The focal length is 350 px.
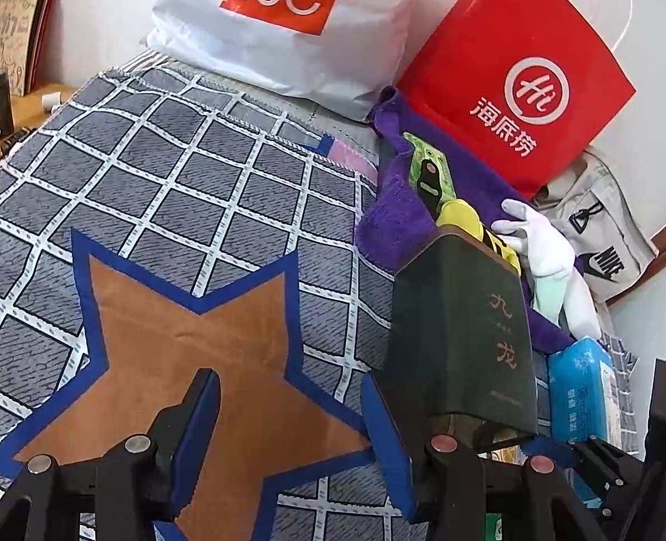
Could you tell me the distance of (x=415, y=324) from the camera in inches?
7.50

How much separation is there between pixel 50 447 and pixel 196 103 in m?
0.25

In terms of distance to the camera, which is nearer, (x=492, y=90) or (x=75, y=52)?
(x=492, y=90)

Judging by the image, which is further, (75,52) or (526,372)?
(75,52)

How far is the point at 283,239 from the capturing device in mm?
211

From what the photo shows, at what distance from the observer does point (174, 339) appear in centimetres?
14.4

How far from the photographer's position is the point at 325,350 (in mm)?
183

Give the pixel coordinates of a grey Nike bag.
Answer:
(600, 242)

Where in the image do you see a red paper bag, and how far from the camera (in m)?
[516,101], 0.323 m

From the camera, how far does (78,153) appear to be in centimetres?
16.2

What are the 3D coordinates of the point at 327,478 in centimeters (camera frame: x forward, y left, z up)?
(14.7, 0.0, -10.1)

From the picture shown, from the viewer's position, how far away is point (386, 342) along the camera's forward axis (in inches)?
8.18

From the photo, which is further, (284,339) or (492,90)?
(492,90)

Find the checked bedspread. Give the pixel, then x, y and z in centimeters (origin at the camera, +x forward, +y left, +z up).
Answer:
(161, 191), at (18.4, 10.0, 4.8)

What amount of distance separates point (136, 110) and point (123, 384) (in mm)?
191

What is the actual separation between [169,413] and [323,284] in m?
0.13

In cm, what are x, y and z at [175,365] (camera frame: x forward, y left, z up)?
(13.9, 6.9, -4.2)

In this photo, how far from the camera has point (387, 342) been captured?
20.8 centimetres

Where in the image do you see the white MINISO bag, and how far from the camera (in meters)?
(291, 5), 0.208 meters

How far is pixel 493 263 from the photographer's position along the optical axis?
20.9 cm

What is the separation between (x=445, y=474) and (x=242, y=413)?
0.10 metres
